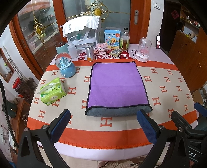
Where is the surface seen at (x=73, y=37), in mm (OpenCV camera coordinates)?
(-243, -417, 541)

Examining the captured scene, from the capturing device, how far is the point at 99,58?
1.807 feet

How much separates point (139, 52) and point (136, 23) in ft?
1.22

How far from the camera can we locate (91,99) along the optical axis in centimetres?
36.4

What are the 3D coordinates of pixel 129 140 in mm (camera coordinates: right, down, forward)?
(107, 210, 256)

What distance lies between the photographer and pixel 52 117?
0.32 meters

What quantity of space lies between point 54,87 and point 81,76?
0.17 meters

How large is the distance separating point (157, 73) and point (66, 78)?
61.2 cm

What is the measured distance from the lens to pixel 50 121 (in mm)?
306

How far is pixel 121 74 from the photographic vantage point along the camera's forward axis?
1.461ft

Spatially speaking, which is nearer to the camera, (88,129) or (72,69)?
(88,129)

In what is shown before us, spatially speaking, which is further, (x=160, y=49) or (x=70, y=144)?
(x=160, y=49)

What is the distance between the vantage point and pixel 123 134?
0.895 ft

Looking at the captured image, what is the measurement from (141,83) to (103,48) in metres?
0.37

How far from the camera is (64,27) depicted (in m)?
0.44

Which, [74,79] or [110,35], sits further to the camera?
[110,35]

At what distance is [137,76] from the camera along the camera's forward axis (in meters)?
0.43
